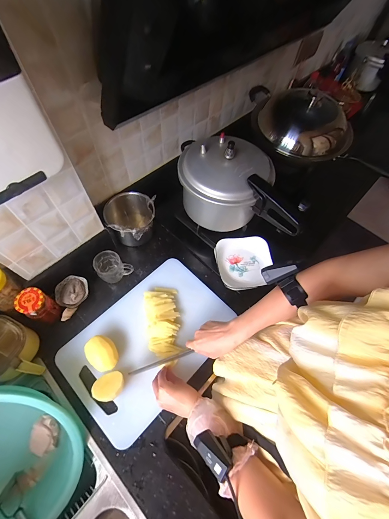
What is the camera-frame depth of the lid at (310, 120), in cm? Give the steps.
Edge pixels: (257, 127), (352, 128)
Actual span across the line of sight ≈ 35.5 cm
Apparent span = √((352 − 257)² + (128 − 127)²) = 95 px
Focal length ≈ 240 px
Distance = focal length × actual span ÷ apparent span = 240 × 35.5 ÷ 95 = 89.7 cm
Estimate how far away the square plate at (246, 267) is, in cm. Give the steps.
Edge pixels: (216, 262), (272, 262)
Actual span across the line of sight ≈ 18.2 cm
Apparent span = 272 − 216 = 56 px
Distance = focal length × actual span ÷ apparent span = 240 × 18.2 ÷ 56 = 78.0 cm
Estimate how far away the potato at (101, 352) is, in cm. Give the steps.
Edge pixels: (101, 335), (102, 373)
Actual span across the line of sight ≈ 9.6 cm
Apparent span = √((102 − 101)² + (373 − 335)²) = 38 px
Distance = focal length × actual span ÷ apparent span = 240 × 9.6 ÷ 38 = 60.6 cm
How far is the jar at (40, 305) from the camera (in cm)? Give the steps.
Edge pixels: (16, 295), (60, 317)
Actual span across the line of sight ≈ 12.7 cm
Apparent span = √((60 − 16)² + (317 − 295)²) = 49 px
Distance = focal length × actual span ÷ apparent span = 240 × 12.7 ÷ 49 = 62.2 cm
